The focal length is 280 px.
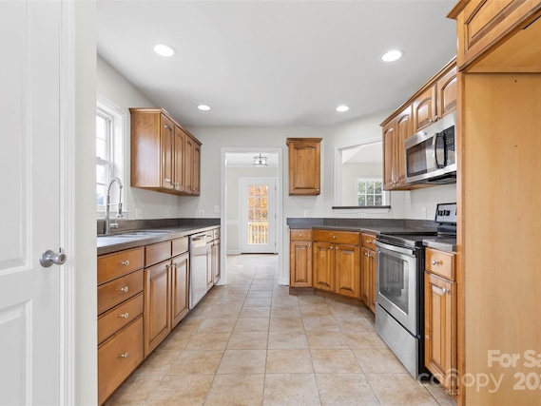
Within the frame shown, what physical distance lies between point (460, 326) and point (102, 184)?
3007mm

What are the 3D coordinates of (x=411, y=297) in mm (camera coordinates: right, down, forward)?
(983, 655, 1888)

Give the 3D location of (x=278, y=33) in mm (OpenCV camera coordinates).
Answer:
(61, -1268, 2071)

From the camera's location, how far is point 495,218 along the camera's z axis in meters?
1.39

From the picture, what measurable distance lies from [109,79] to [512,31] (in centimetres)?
294

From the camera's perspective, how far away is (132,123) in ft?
9.84

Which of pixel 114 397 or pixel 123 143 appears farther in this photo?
pixel 123 143

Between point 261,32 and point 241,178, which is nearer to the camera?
point 261,32

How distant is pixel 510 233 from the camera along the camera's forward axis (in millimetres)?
1382

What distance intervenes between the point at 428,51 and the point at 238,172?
5557 mm

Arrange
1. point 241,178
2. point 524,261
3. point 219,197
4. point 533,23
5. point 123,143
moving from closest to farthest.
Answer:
point 533,23, point 524,261, point 123,143, point 219,197, point 241,178

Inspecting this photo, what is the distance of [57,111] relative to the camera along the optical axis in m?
1.04

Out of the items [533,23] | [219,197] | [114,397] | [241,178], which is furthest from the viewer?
[241,178]

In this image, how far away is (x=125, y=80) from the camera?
287 cm

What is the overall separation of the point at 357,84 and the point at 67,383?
10.4 feet

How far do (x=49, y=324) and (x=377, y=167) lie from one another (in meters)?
6.77

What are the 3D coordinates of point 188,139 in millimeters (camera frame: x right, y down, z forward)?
(-1115, -876, 3848)

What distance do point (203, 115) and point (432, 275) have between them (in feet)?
11.2

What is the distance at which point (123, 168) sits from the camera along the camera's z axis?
2895mm

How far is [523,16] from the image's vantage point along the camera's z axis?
3.37ft

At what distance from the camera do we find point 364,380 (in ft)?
5.99

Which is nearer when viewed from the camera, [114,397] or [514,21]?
[514,21]

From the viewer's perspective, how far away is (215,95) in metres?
3.23
